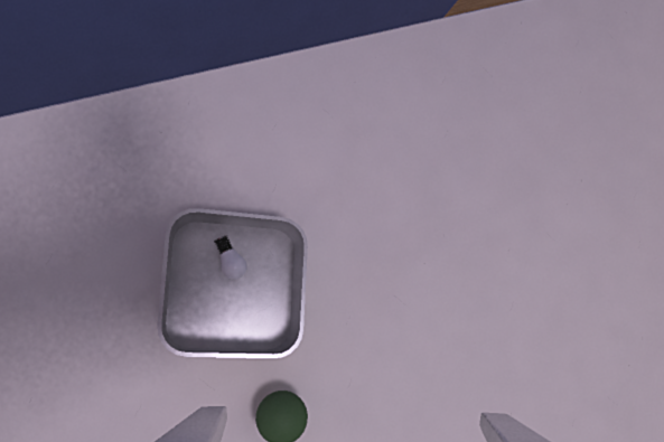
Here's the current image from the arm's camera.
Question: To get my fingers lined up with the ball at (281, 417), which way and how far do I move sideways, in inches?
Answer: 1.4 in left

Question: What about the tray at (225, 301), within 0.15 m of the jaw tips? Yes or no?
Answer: No

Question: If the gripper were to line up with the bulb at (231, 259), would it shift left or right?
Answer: Left

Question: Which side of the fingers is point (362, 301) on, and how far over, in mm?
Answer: 29 mm right

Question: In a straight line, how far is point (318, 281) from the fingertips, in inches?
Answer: 10.4 in

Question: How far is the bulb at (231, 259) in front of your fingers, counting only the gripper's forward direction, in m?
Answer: 0.228 m

